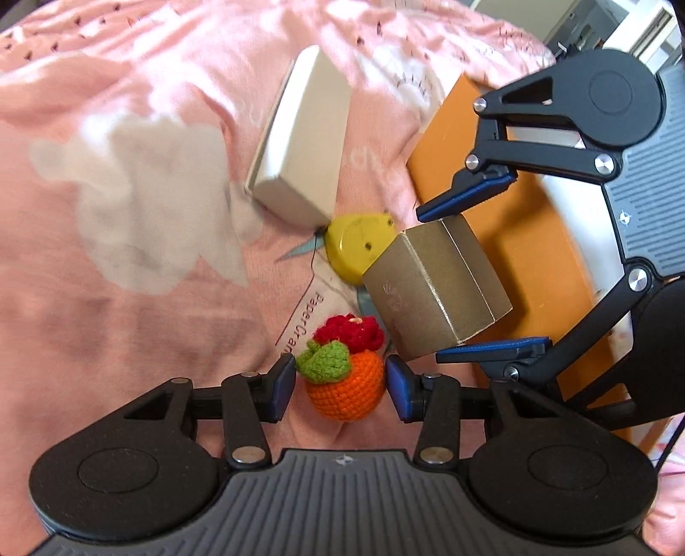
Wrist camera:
camera depth of the open orange box @ (x=527, y=240) (inches): 7.0
camera depth of the sheet @ (x=129, y=193) (inches): 4.5
camera depth of the gold box @ (x=433, y=295) (inches): 5.9
camera depth of the white box @ (x=300, y=154) (inches): 8.0
camera depth of the yellow tape measure @ (x=360, y=246) (inches): 9.2
camera depth of the crocheted orange toy @ (x=346, y=387) (inches): 5.5
distance camera to the surface at (x=221, y=278) (inches): 6.0
the surface at (x=524, y=426) depth estimate (inches): 2.5
